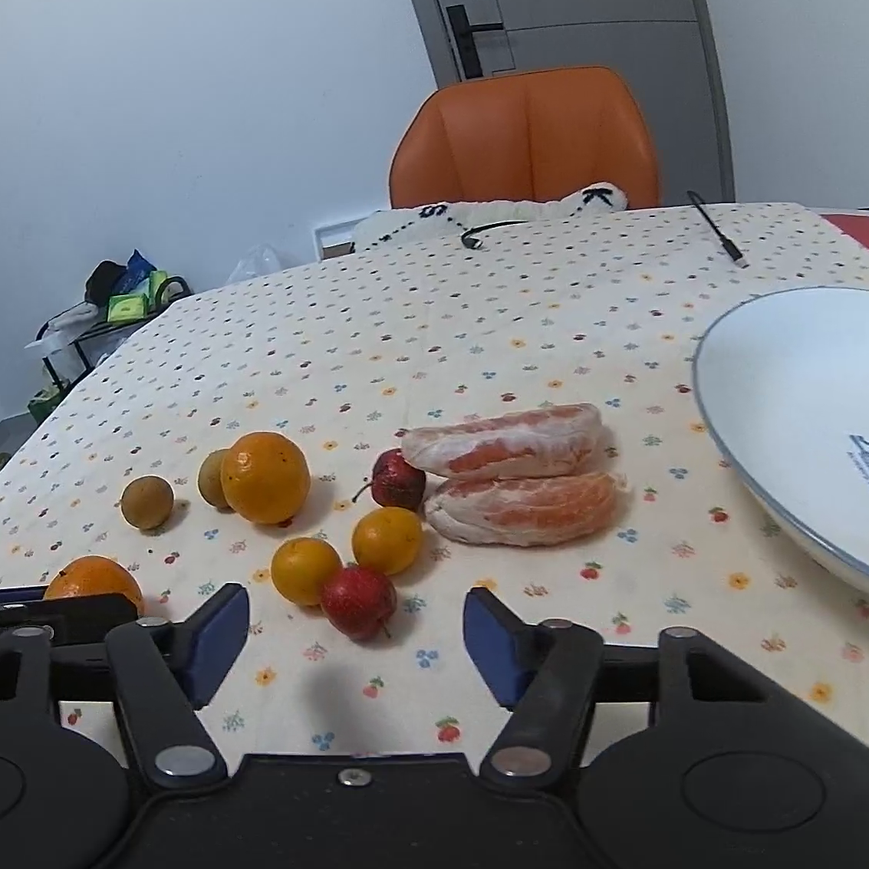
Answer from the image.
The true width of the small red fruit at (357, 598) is twenty-three millimetres.
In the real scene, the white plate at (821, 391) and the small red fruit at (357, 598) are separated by two hundred twenty-eight millimetres, point to point.
